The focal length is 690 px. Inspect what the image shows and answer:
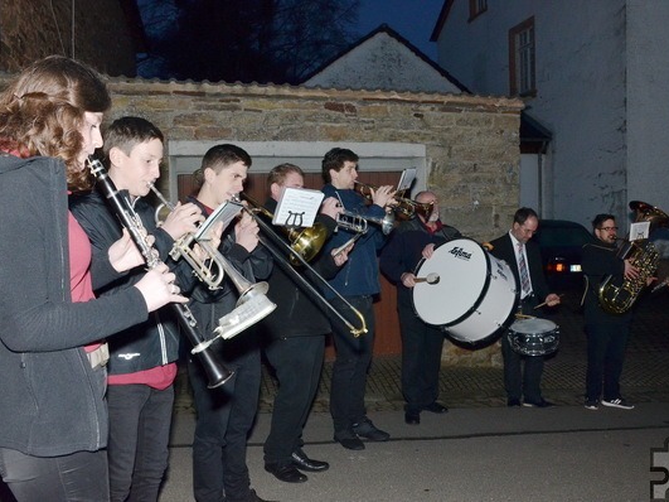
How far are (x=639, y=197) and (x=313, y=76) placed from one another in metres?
9.32

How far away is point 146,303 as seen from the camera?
217 centimetres

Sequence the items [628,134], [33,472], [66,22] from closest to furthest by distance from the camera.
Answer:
[33,472]
[66,22]
[628,134]

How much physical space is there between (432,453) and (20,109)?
425 cm

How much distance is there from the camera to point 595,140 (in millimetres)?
16416

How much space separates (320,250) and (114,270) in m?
2.56

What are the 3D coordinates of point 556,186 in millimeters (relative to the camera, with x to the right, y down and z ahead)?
(5739, -1680, 17917)

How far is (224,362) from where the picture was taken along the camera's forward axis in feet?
12.8

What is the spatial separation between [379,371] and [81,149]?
6.25 metres

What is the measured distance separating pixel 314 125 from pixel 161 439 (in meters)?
5.09

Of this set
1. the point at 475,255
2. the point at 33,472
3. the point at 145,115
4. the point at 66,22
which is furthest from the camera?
the point at 66,22

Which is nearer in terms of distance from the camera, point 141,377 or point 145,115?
point 141,377

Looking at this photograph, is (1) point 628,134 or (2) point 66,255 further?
(1) point 628,134

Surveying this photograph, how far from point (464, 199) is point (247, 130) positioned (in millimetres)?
2723

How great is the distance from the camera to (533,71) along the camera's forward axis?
764 inches

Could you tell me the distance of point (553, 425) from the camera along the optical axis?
6201 mm

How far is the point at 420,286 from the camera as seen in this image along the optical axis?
6.01 meters

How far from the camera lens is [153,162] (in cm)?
315

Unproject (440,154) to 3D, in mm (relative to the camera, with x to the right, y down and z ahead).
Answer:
(1262, -1150, 8257)

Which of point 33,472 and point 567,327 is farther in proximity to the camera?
point 567,327

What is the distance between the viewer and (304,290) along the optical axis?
4762 mm

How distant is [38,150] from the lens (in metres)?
2.10

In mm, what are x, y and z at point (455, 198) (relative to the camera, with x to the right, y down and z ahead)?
(1451, -627, 8303)
